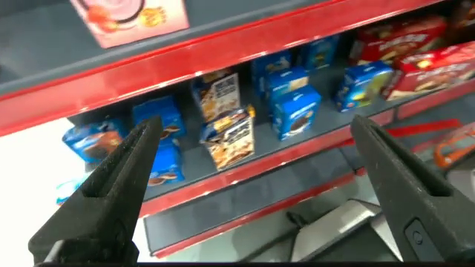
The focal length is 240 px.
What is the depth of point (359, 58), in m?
0.71
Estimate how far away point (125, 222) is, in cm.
8.4
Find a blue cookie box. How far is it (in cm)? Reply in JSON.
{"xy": [317, 51], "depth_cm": 67.6}
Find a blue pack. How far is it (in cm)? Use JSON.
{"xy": [295, 106], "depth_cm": 54.6}
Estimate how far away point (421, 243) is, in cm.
7.7
